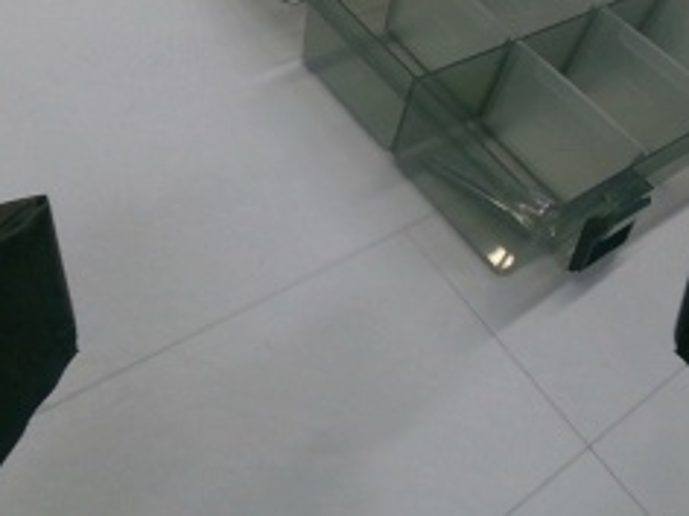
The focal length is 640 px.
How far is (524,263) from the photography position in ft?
0.721

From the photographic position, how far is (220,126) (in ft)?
0.786

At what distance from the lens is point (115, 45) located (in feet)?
0.834

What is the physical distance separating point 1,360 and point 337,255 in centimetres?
14.7

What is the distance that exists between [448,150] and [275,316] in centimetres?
7.7

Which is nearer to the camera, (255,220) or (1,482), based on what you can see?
(1,482)

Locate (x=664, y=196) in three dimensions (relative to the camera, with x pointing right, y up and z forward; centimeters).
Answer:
(12.9, 2.5, 25.8)

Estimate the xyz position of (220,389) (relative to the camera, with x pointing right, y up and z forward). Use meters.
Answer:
(-0.036, -0.038, 0.182)

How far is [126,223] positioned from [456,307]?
0.113 m

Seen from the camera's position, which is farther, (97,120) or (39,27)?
(39,27)

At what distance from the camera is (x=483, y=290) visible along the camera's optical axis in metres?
0.218

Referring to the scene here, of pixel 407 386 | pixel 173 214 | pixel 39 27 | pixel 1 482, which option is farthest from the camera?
pixel 39 27

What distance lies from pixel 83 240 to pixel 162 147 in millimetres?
47

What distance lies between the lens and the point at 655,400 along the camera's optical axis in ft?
0.672

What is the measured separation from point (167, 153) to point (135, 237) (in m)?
0.038

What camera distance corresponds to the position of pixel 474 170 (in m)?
0.200

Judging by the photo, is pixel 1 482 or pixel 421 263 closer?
pixel 1 482

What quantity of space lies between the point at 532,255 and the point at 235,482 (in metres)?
0.119

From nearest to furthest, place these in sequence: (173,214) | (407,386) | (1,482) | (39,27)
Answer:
(1,482) < (407,386) < (173,214) < (39,27)

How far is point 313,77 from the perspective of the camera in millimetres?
263

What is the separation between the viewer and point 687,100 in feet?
0.781

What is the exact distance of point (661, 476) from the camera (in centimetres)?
19.0

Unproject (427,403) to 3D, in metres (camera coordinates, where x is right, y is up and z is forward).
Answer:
(0.025, -0.044, 0.191)
